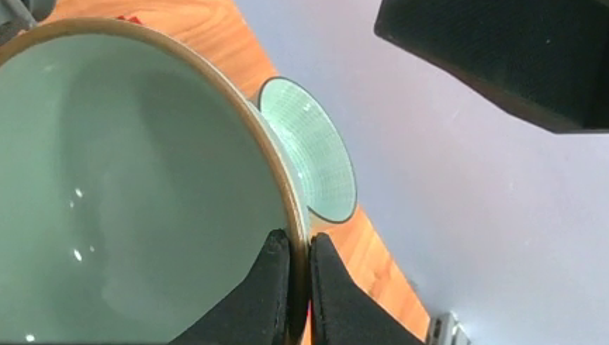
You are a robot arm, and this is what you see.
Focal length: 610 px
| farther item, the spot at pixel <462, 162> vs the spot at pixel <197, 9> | the spot at pixel <462, 162> |
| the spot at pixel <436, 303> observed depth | 0.677 meters |
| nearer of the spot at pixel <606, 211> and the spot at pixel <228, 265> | the spot at pixel <228, 265> |
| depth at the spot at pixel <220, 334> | 0.084 meters |
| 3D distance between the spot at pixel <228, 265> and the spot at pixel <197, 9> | 0.367 meters |
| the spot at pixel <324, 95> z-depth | 0.619 meters |
